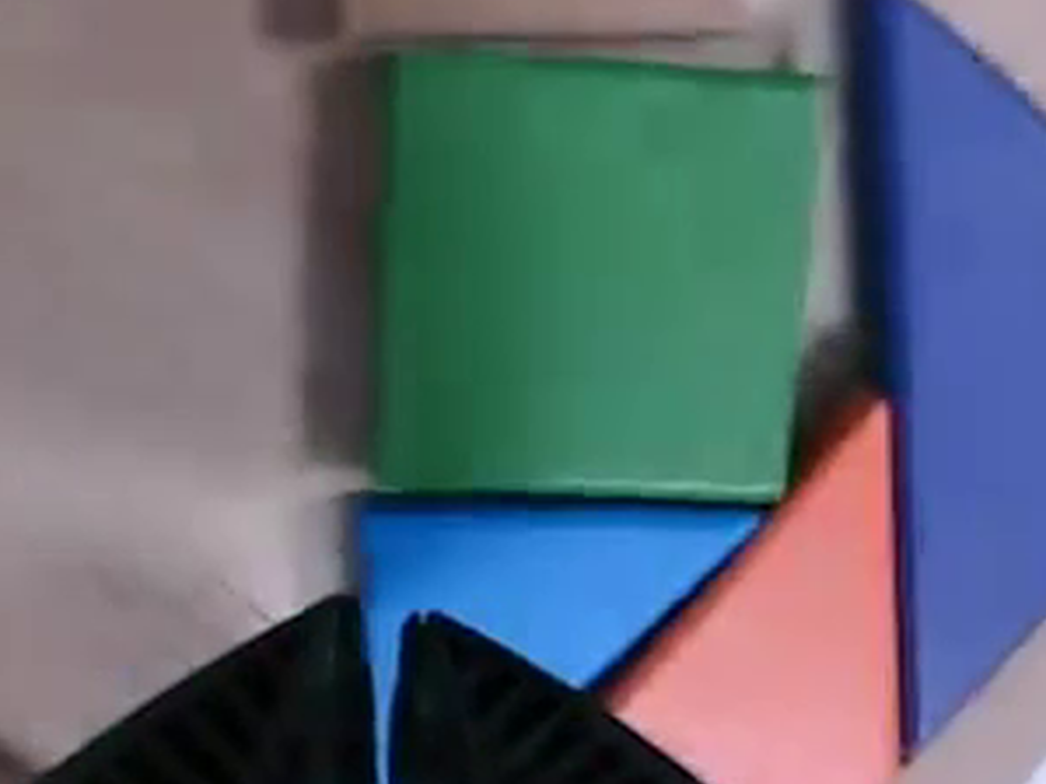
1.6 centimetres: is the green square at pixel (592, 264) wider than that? yep
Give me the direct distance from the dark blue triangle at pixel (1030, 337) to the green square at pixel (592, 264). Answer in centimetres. 3.7 centimetres
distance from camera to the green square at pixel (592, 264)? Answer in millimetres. 128 millimetres
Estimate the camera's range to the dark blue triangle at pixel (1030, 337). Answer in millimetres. 131 millimetres
